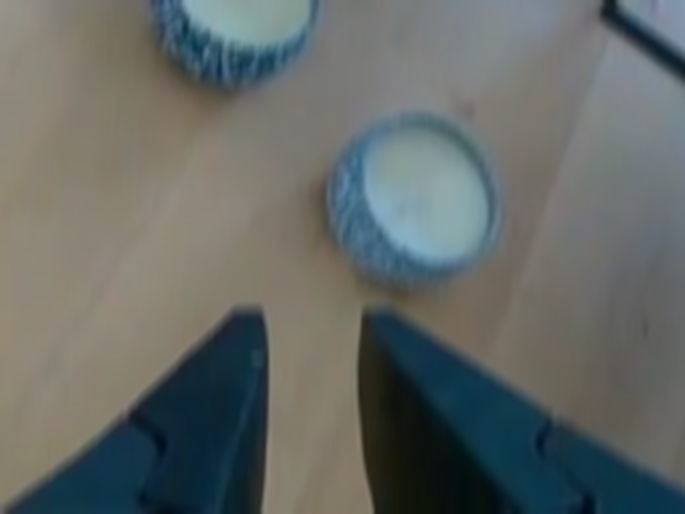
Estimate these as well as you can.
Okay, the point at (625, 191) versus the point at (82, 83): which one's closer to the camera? point at (82, 83)
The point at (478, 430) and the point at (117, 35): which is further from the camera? point at (117, 35)
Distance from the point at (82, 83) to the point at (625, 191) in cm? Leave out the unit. 24.9
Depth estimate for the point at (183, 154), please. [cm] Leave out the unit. 31.3
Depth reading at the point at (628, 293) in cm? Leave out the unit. 39.2
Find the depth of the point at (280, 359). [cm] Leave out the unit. 31.0
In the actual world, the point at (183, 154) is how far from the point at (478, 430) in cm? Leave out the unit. 25.4
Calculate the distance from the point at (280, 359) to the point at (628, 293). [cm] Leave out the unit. 16.8
